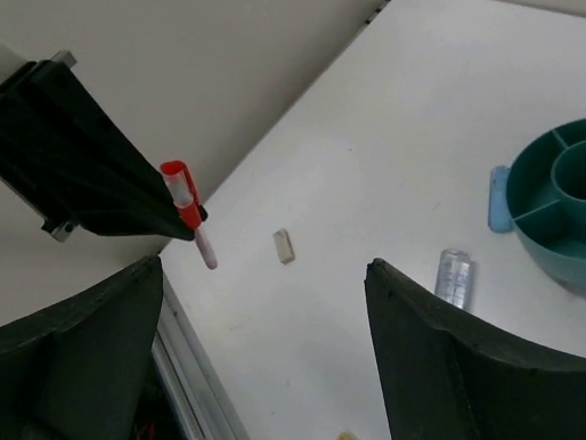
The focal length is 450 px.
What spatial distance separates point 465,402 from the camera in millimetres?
71

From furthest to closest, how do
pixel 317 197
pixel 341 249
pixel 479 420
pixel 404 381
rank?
pixel 317 197, pixel 341 249, pixel 404 381, pixel 479 420

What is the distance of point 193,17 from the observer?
0.709 m

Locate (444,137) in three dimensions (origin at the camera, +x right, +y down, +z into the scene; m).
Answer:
(0.209, -0.115, 0.621)

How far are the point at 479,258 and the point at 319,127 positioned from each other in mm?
364

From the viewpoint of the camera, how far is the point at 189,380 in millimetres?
664

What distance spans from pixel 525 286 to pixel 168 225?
1.281ft

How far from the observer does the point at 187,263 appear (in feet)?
2.613

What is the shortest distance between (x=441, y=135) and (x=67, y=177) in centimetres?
51.4

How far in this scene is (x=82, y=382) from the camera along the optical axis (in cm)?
9.0

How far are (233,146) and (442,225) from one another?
45.5cm

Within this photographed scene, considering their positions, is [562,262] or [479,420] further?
[562,262]

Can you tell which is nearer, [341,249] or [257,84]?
[341,249]

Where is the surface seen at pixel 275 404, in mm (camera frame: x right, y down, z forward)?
(-23, 235, 575)

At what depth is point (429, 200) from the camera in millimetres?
589

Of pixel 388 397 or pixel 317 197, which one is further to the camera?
pixel 317 197

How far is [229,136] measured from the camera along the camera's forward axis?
851 millimetres

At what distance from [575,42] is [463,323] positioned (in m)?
0.638

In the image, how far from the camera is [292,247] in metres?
0.678

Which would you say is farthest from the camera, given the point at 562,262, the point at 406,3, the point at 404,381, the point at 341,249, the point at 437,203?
the point at 406,3

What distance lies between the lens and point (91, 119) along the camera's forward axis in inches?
10.10

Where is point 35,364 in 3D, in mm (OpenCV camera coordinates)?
(-43, 24, 73)

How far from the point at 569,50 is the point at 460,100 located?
5.61 inches
